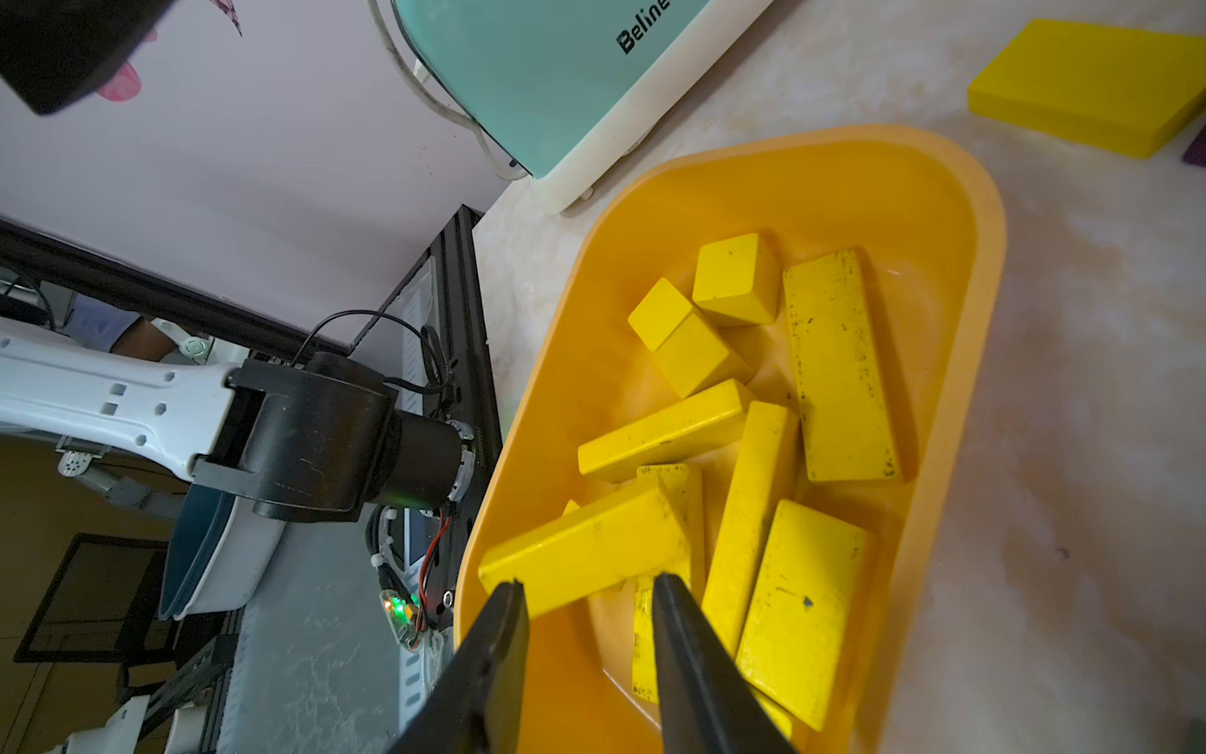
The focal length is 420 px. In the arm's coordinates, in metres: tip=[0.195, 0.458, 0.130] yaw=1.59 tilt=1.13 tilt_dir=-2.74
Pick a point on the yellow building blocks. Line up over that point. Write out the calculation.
Yellow building blocks: pixel (834, 365)
Going straight down, the gripper lands at: (737, 614)
Offset right in the image: about 0.052 m
Offset up in the image: about 0.082 m
Image right, in the arm's axes = (cos(yaw), sin(yaw)) = (cos(1.59), sin(1.59)) = (-0.019, 1.000)
Image up, in the arm's axes = (-sin(yaw), cos(yaw)) = (-1.000, -0.019)
Move = offset right * image right + offset up * image up = 0.052 * (-0.019, 1.000) + 0.082 * (-1.000, -0.019) = (-0.083, 0.050) m
Goal = tip + move = (0.195, 0.458) + (-0.083, 0.050) = (0.112, 0.508) m
Length of the move = sqrt((-0.083)^2 + 0.050^2) = 0.097 m
Already lined up (within 0.02 m)? 0.097 >= 0.02, so no
